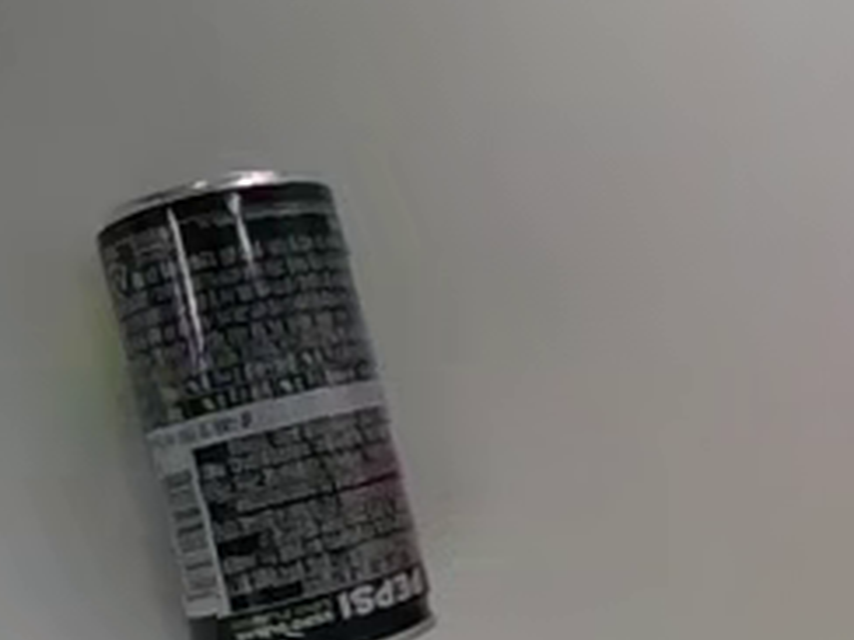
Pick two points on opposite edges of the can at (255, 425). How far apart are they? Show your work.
True size: about 5.0 cm
Endpoints: (150, 450), (382, 395)
Apparent size = sqrt((382 - 150)^2 + (450 - 395)^2) = 238 px
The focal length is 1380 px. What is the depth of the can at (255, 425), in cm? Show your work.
Distance = focal length * true size / apparent size = 1380 * 5.0 / 238 = 29.0 cm
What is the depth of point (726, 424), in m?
0.425
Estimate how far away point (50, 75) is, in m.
0.317
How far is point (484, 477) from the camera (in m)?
0.370
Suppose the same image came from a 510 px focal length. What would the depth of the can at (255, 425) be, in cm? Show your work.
Distance = focal length * true size / apparent size = 510 * 5.0 / 238 = 10.7 cm
